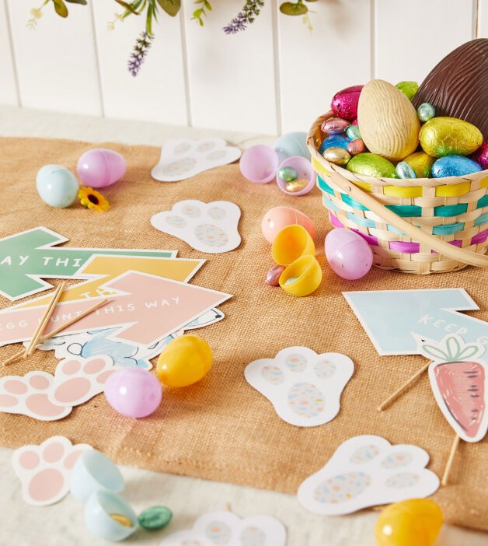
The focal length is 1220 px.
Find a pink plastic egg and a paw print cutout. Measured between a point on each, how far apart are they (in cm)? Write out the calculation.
Pink plastic egg: pixel (133, 392), depth ≈ 117.6 cm
Paw print cutout: pixel (368, 477), depth ≈ 110.7 cm
Gap in the image plane ≈ 23.1 cm
Depth gap = 117.6 − 110.7 = 6.9 cm
Straight-line distance = √(gap in the image plane² + depth gap²) = √(23.1² + 6.9²) = 24.1 cm
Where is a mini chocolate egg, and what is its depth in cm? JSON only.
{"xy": [449, 137], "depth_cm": 130.5}
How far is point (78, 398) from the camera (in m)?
1.22
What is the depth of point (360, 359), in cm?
125.2
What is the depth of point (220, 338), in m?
1.30
